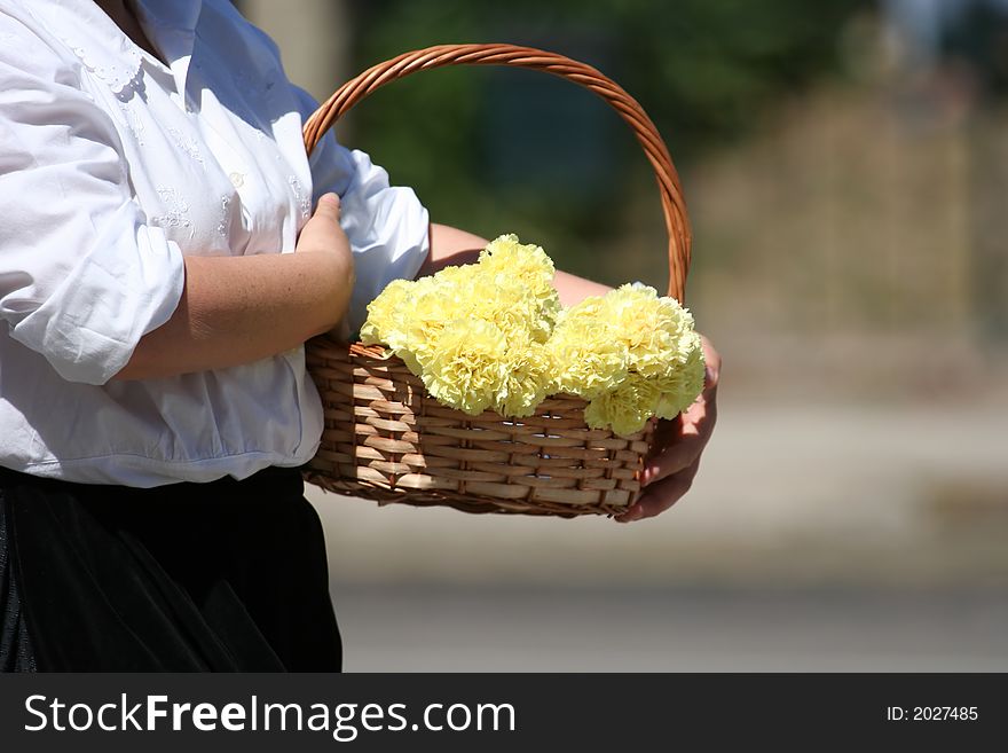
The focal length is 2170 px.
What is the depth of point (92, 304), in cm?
151.1
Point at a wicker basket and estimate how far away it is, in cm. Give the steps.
Position in the image: (487, 444)
Edge pixels: (456, 506), (528, 48)
Size in pixels = sqrt((528 - 456)^2 + (506 - 48)^2) = 464 px
Real size ≈ 37.1 cm
Depth = focal length * real size / size in pixels = 2170 * 37.1 / 464 = 173.5 cm
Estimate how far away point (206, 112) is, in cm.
168.0
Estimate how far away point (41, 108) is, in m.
1.53
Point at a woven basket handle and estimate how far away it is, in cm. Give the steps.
Position in the image: (545, 65)
Edge pixels: (373, 65), (679, 186)
Size in pixels = sqrt((679 - 373)^2 + (186 - 65)^2) = 329 px
Real size ≈ 28.3 cm
Depth = focal length * real size / size in pixels = 2170 * 28.3 / 329 = 186.7 cm
